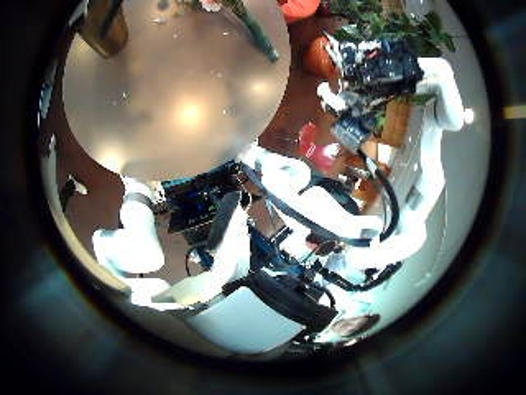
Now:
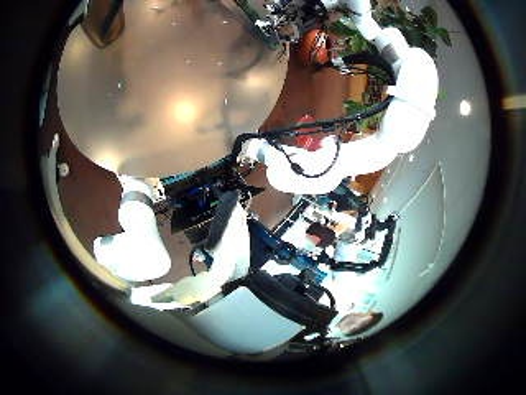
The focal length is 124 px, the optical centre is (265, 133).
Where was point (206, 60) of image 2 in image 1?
[207, 71]
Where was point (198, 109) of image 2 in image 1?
[198, 118]
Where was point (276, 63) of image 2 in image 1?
[277, 73]
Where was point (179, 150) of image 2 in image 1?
[180, 156]
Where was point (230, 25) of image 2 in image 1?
[230, 37]
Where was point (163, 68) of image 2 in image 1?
[166, 78]
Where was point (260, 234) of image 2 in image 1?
[256, 240]
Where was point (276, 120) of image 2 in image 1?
[279, 127]
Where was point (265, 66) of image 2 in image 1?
[265, 76]
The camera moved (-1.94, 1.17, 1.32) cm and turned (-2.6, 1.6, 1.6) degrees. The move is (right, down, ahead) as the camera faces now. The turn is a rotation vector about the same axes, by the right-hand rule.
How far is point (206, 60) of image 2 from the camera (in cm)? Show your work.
Match in image 1: (207, 71)
Lens distortion: too large to triangulate
Depth: about 29.4 cm
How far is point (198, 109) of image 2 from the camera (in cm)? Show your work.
Match in image 1: (198, 118)
Lens distortion: too large to triangulate
Depth: about 31.5 cm
